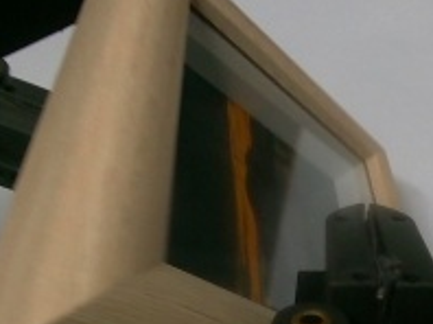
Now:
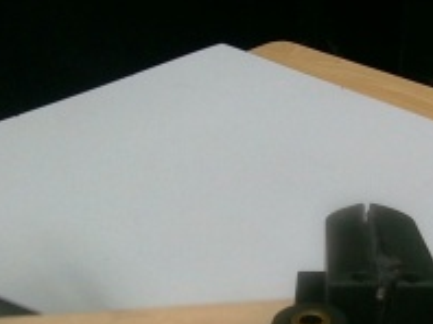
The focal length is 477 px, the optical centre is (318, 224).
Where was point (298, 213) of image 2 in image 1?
[375, 108]
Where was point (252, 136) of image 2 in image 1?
[316, 23]
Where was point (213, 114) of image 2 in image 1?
[269, 4]
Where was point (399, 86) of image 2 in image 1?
out of view
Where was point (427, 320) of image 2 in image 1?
on the gripper
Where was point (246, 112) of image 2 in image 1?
out of view
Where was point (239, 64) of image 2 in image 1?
out of view
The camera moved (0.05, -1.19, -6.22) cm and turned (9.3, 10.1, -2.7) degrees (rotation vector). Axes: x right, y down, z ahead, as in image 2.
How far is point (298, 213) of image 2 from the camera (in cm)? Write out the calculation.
In image 1: (375, 108)
Lens distortion: small
Without the rotation = (375, 108) rotated by (-9.3, -10.1, 2.7) degrees = (294, 189)
Shift in y = 189 − 213 = -24 px
Pixels from centre = 189 − 224 = -35 px
Depth = (focal length × move down − pixels from centre × move ahead) ÷ shift = (477 × (-1.19) − (-35) × (-6.22)) ÷ (-24) = (-567.63 − 217.7) ÷ (-24) = -785.33 ÷ (-24) = 32.7 cm
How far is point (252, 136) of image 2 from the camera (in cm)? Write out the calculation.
In image 1: (316, 23)
Lens distortion: small
Without the rotation = (316, 23) rotated by (-9.3, -10.1, 2.7) degrees = (241, 105)
Shift in y = 105 − 136 = -31 px
Pixels from centre = 105 − 224 = -119 px
Depth = (focal length × move down − pixels from centre × move ahead) ÷ shift = (477 × (-1.19) − (-119) × (-6.22)) ÷ (-31) = (-567.63 − 740.18) ÷ (-31) = -1307.81 ÷ (-31) = 42.2 cm
